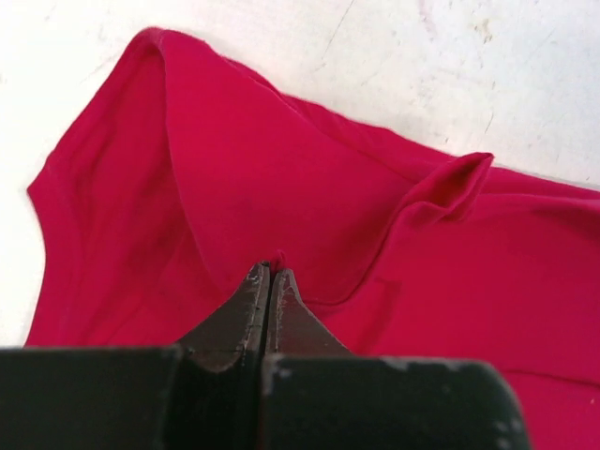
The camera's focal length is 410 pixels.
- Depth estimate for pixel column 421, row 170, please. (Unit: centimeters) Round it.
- Around 27 centimeters.
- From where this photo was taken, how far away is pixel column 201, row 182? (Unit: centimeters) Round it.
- Close to 24 centimeters.
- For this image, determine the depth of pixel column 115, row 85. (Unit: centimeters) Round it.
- I'd estimate 23 centimeters.
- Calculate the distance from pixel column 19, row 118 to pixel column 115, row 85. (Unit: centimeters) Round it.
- Approximately 6 centimeters.
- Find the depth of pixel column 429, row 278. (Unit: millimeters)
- The camera is 297 millimeters from pixel column 429, row 278.
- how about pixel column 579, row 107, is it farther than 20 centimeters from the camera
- yes
